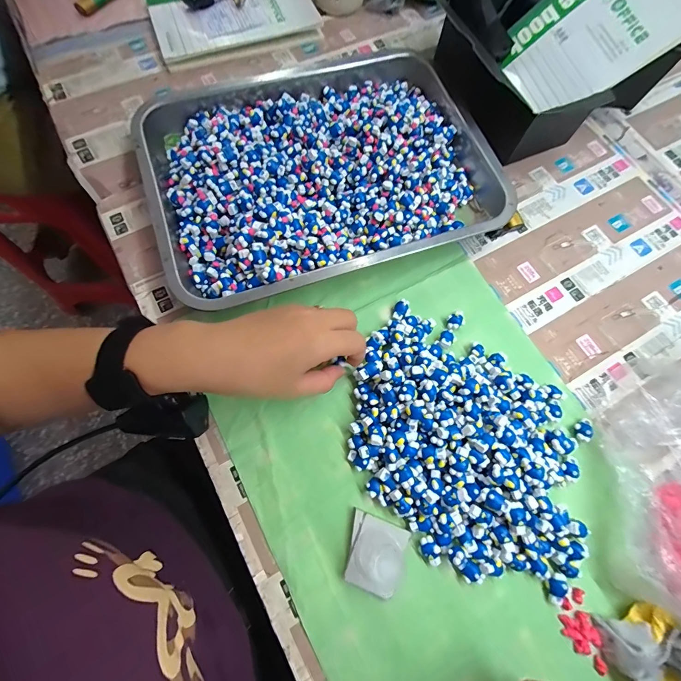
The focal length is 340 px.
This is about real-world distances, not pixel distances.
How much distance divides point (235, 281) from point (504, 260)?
282mm

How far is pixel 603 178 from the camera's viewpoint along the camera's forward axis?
1.360 feet

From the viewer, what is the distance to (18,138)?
660 mm

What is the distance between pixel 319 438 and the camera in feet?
0.989

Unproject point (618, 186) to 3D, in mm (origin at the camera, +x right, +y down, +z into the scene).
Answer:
(333, -184, 411)

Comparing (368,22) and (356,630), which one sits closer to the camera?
(356,630)

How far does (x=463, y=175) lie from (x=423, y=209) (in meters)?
0.074

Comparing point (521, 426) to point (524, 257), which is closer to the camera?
point (521, 426)

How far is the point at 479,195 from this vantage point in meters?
0.385

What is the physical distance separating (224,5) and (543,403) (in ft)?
1.913

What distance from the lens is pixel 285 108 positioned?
364 millimetres

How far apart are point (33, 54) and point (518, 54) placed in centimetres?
60.6

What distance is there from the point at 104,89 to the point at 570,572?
2.216 ft

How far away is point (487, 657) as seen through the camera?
25.4 cm

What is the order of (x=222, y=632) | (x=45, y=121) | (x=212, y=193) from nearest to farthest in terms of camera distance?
(x=222, y=632), (x=212, y=193), (x=45, y=121)

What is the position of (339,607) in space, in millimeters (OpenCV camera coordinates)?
(-1, 203, 261)

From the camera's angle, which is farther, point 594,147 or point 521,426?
point 594,147

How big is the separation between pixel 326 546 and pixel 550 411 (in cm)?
22.7

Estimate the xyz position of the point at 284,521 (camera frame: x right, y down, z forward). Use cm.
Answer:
(-4.6, 14.7, 27.9)

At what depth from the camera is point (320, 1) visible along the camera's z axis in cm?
44.4

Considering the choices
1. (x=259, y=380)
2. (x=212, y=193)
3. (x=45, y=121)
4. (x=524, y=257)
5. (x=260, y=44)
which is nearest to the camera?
(x=259, y=380)

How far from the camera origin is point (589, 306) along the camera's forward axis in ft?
1.180

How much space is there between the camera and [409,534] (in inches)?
10.89
